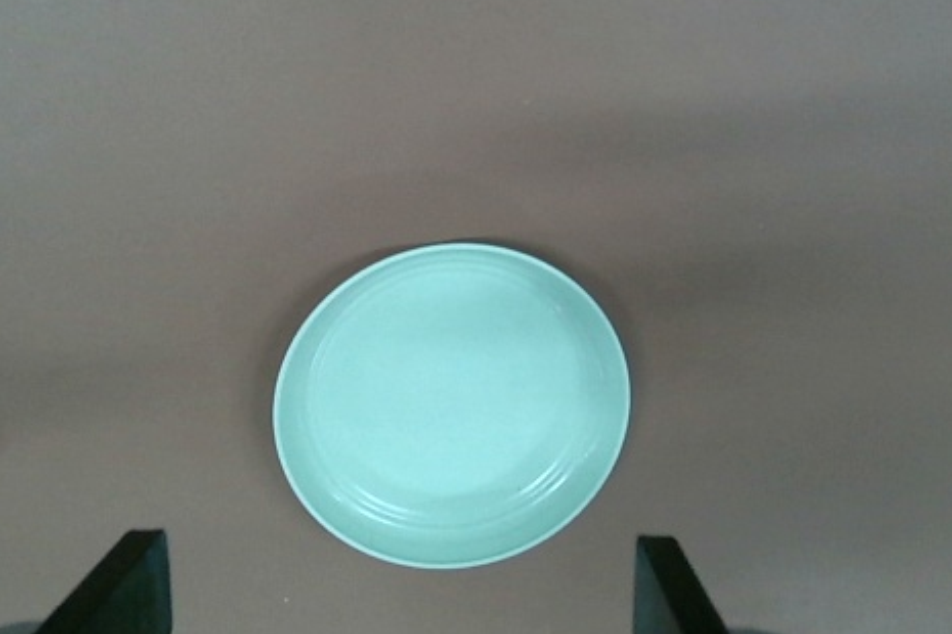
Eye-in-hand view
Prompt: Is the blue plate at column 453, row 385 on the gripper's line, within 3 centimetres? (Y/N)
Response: N

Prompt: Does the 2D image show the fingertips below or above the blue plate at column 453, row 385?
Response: below

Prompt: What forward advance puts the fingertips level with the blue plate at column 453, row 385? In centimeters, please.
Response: 29.0

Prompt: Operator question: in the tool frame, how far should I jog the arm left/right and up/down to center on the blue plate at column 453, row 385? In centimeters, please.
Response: 0.9 to the right, 4.3 down

